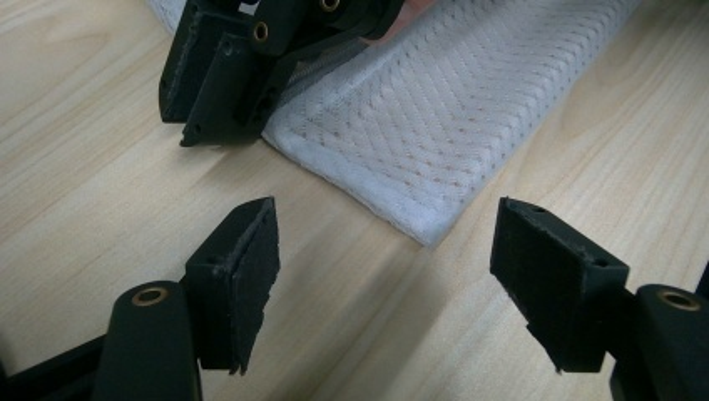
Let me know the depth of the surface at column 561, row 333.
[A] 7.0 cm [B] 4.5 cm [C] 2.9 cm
[A]
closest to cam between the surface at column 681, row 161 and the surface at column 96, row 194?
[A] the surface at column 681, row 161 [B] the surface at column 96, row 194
[B]
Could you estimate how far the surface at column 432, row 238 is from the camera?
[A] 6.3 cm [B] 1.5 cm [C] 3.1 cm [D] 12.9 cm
[D]
